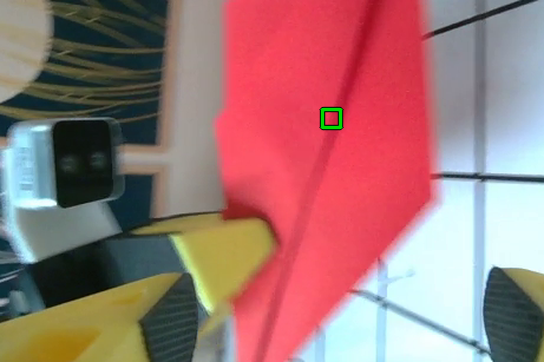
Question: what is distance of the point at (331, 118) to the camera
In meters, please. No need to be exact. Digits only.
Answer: 0.20

